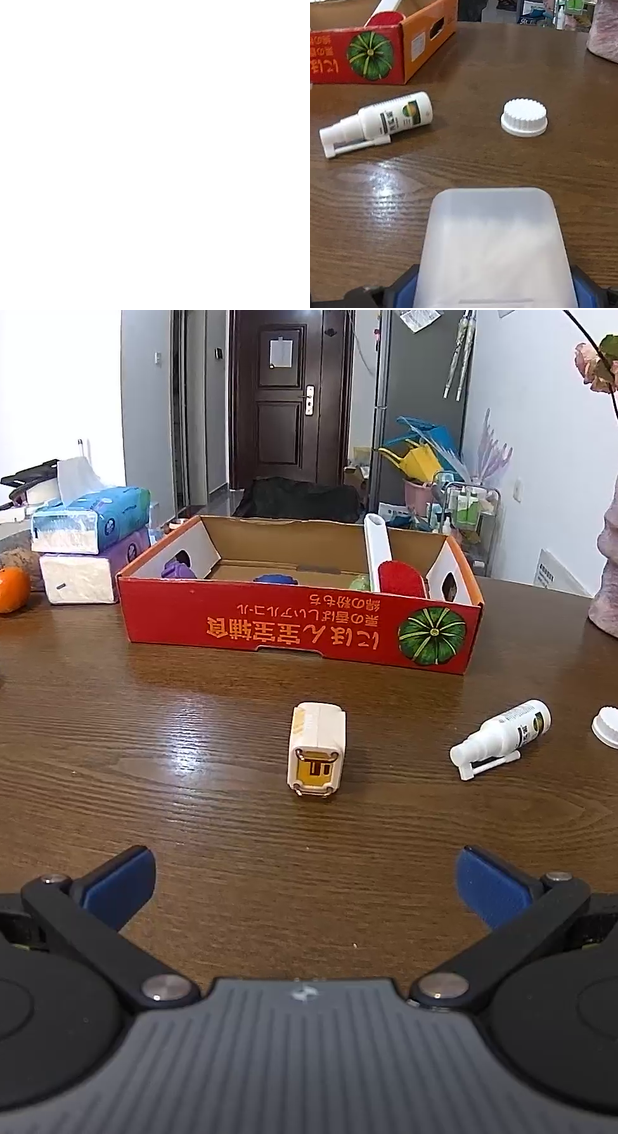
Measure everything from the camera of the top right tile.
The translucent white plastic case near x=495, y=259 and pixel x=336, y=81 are 34 cm apart.
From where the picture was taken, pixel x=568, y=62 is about 43 cm away.
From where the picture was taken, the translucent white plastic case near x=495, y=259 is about 12 cm away.
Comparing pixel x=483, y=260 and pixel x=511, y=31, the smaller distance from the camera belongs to pixel x=483, y=260.
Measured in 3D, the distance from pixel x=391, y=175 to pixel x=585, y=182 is 14 cm.
